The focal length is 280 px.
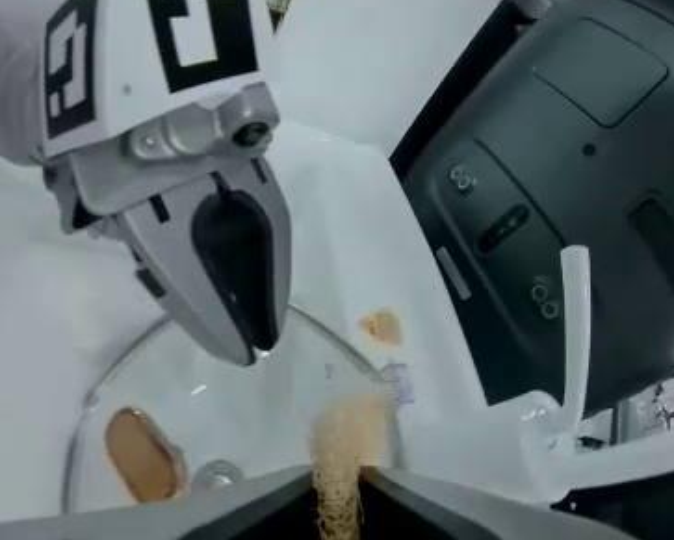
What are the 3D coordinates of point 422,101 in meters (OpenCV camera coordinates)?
(0.133, -0.278, 0.424)

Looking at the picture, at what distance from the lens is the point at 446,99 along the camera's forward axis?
0.495 m

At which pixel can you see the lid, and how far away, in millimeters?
(132, 390), 242 millimeters

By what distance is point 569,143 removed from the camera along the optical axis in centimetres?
28.8

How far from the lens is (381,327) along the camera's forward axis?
24.7cm

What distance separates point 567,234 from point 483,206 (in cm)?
13.2

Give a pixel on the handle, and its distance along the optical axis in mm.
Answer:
[576,323], 92 mm

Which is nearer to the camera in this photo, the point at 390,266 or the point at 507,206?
the point at 390,266

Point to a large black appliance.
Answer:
(652, 138)

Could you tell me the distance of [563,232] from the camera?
294mm

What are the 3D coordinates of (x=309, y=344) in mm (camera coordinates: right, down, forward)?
(-29, 74, 275)

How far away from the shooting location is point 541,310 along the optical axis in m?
0.312

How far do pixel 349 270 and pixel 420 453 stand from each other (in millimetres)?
179

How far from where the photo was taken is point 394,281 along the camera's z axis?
0.290m

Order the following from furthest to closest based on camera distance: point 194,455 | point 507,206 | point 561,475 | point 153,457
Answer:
point 507,206, point 194,455, point 153,457, point 561,475

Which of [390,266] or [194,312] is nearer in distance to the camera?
[194,312]

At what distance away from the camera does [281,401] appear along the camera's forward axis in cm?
28.8

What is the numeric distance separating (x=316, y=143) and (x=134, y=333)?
1.123 ft

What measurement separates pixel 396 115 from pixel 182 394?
50.4cm

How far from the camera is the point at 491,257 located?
379 mm
